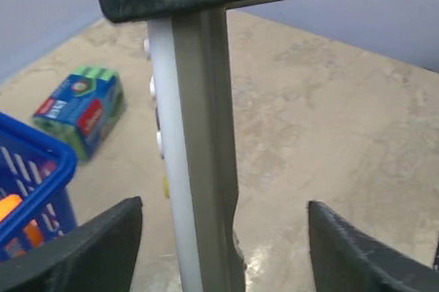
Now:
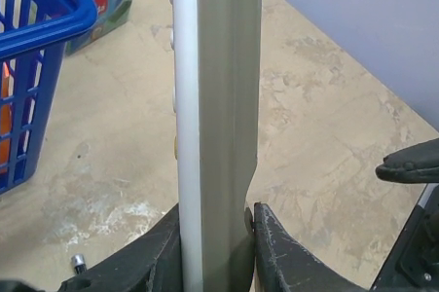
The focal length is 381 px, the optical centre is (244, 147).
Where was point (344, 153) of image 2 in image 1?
[364, 144]
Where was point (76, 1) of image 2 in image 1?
[58, 153]
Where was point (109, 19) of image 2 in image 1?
[110, 116]
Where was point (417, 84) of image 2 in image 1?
[416, 41]
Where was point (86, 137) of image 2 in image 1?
hidden
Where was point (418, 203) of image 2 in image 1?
out of view
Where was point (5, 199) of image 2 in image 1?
out of view
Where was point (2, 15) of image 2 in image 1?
[15, 173]
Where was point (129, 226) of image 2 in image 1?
out of view
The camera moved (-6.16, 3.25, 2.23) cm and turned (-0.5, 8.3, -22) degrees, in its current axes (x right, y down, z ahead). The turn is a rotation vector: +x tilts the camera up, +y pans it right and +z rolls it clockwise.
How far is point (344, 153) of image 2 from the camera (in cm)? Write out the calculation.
Match in image 1: (364, 144)
Lens distortion: small
Without the rotation = (364, 144) rotated by (0.5, -8.3, 22) degrees = (300, 174)
Shift in x = 300 − 344 = -44 px
Pixels from centre = 300 − 244 = 56 px
Depth = (focal length × move right − pixels from centre × move ahead) ÷ shift = (381 × (-6.16) − 56 × 2.23) ÷ (-44) = (-2346.96 − 124.88) ÷ (-44) = -2471.84 ÷ (-44) = 56.2 cm
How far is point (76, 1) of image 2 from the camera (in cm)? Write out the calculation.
Match in image 1: (58, 153)
Lens distortion: small
Without the rotation = (58, 153) rotated by (0.5, -8.3, 22) degrees = (-2, 63)
Shift in x = -2 − 76 = -78 px
Pixels from centre = -2 − 244 = -246 px
Depth = (focal length × move right − pixels from centre × move ahead) ÷ shift = (381 × (-6.16) − (-246) × 2.23) ÷ (-78) = (-2346.96 − (-548.58)) ÷ (-78) = -1798.38 ÷ (-78) = 23.1 cm
